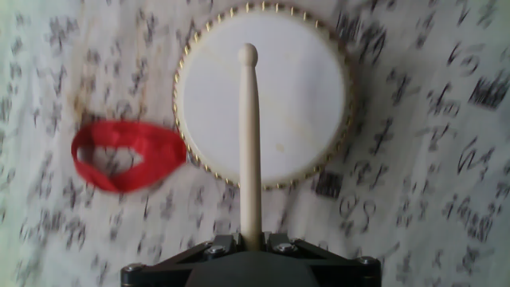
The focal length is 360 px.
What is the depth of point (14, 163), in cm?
46.4
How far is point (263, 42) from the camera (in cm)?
30.0
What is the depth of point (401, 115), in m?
0.41
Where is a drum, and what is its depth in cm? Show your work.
Position in the image: (304, 72)
Endpoints: (173, 96), (353, 96)
Span in the image = 353 - 173 = 180 px
Actual span ≈ 15.8 cm
Depth = focal length * actual span / span in the image = 360 * 15.8 / 180 = 31.6 cm
